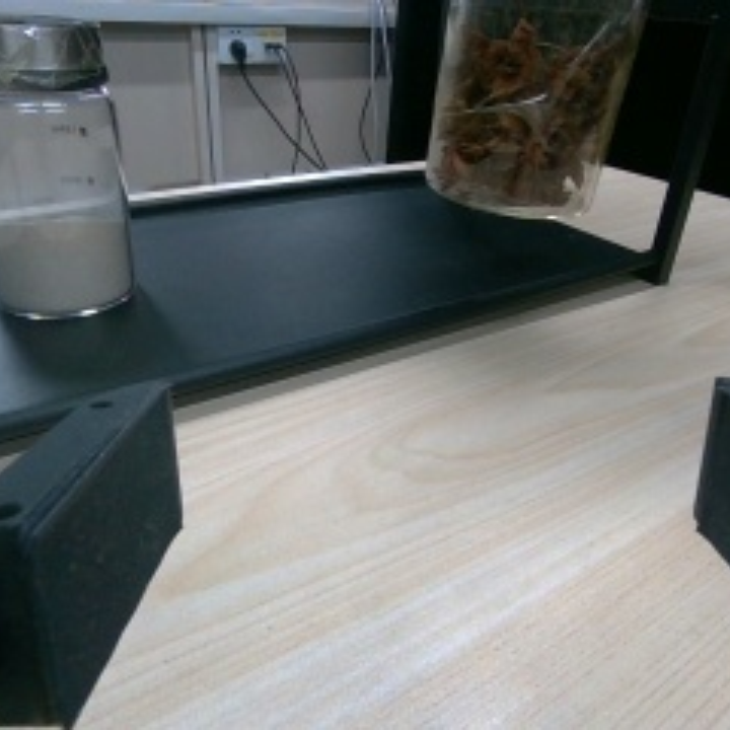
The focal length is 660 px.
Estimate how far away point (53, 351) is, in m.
0.244
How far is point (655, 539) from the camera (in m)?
0.186
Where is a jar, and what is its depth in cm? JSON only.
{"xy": [524, 92], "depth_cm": 21.7}
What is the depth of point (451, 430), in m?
0.227
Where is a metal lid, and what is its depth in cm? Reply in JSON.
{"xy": [22, 53], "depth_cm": 21.7}
